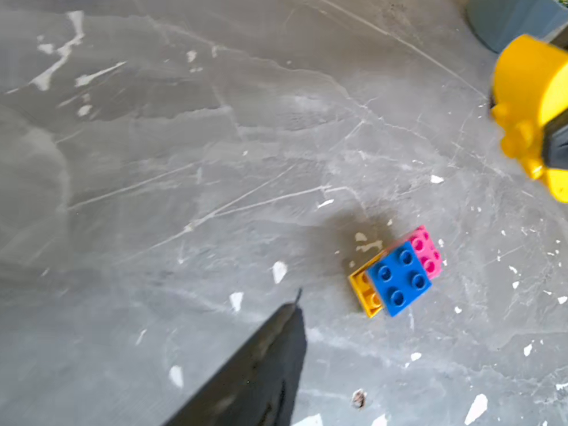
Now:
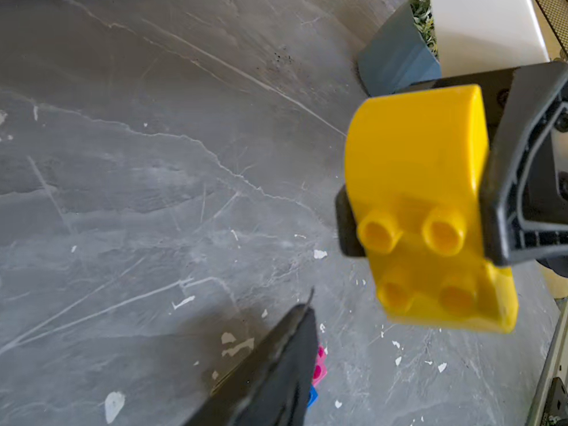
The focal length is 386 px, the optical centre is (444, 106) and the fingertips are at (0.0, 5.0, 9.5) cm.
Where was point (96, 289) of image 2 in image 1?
[263, 184]
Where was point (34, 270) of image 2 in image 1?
[221, 165]
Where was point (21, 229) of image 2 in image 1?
[211, 135]
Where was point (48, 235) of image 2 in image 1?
[228, 141]
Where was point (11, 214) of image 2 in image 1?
[204, 124]
